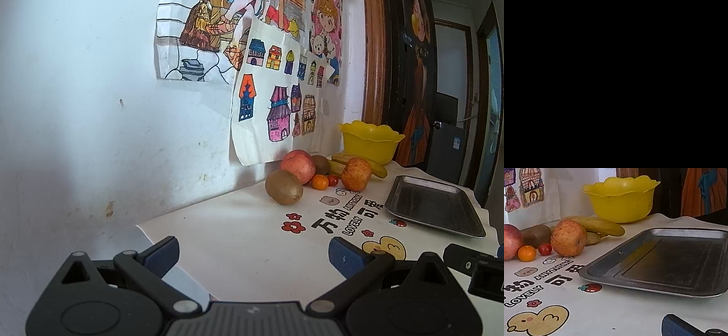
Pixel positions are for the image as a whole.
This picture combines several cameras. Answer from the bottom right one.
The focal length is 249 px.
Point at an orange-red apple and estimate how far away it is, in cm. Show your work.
Position in the image: (568, 237)
Edge pixels: (557, 253), (580, 223)
Size in the image = √((580 − 557)² + (253 − 223)²) = 38 px
True size ≈ 6.7 cm
Depth = focal length × true size / size in the image = 249 × 6.7 / 38 = 43.9 cm
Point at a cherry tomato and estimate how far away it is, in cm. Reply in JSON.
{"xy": [545, 248], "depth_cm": 46.8}
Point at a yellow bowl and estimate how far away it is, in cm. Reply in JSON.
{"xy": [622, 199], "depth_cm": 60.0}
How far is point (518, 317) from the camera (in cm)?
27.2
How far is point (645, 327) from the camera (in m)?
0.235
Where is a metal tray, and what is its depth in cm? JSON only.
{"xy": [661, 257], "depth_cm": 40.6}
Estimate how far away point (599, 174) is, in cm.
81.2
